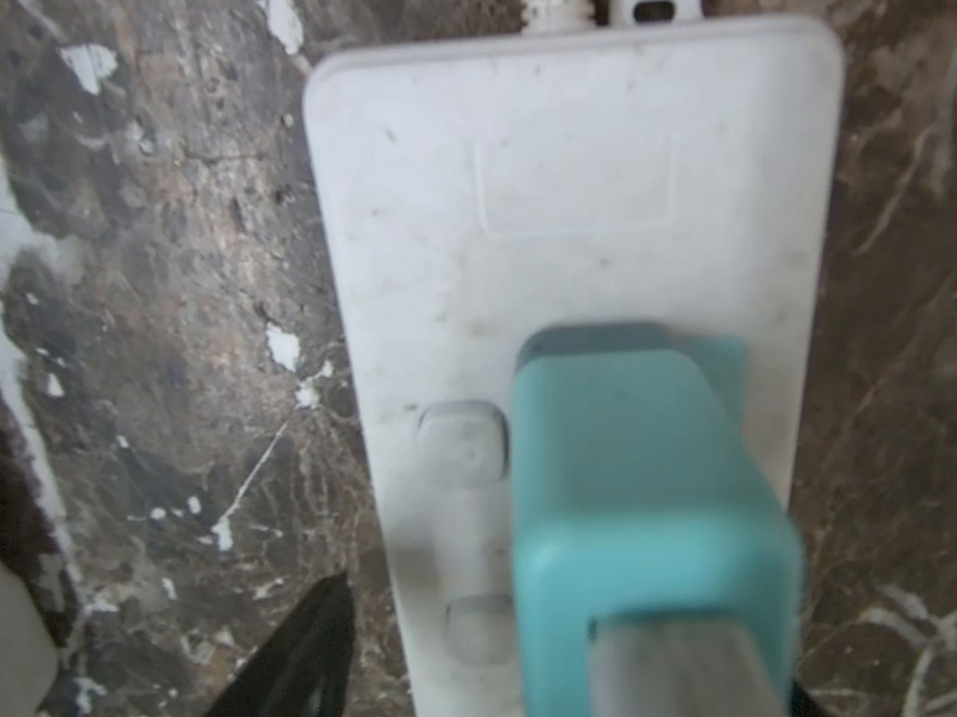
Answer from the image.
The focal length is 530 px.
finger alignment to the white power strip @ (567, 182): right: 1 cm and up: 7 cm
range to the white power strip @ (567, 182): 8 cm
